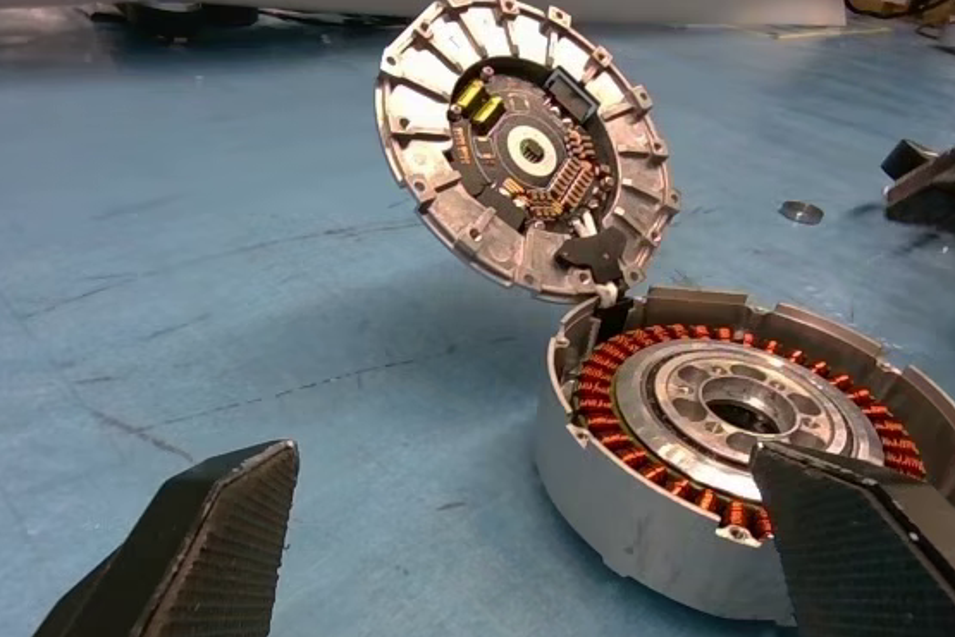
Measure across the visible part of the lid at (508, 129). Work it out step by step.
Actual size: about 8.7 cm
Endpoints: (408, 29), (646, 268)
Size in the image = sqrt((646 - 408)^2 + (268 - 29)^2) = 337 px
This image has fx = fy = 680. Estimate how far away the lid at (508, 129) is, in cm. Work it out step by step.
Distance from the camera = focal length * actual size / size in the image = 680 * 8.7 / 337 = 17.6 cm
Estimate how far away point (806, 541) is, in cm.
9.1
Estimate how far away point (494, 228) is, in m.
0.166
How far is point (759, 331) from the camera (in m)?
0.181
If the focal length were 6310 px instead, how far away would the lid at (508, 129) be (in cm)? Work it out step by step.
Distance from the camera = focal length * actual size / size in the image = 6310 * 8.7 / 337 = 162.9 cm
